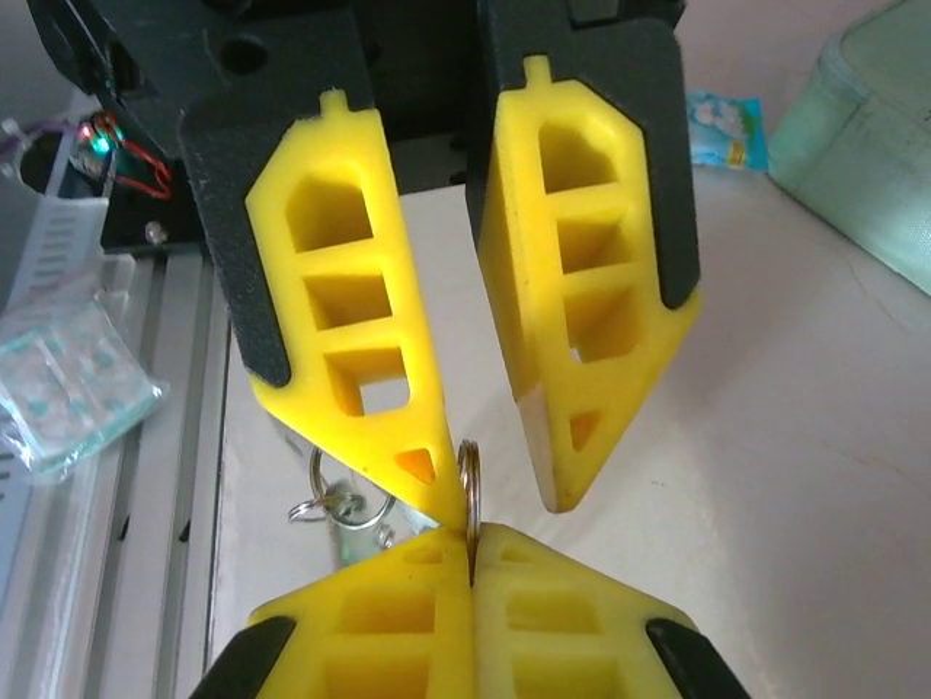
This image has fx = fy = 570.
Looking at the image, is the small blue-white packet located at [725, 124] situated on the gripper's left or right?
right
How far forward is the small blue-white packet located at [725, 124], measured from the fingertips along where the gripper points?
39.5 cm
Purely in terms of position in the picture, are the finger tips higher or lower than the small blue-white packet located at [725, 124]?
lower
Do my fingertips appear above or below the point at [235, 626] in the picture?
above
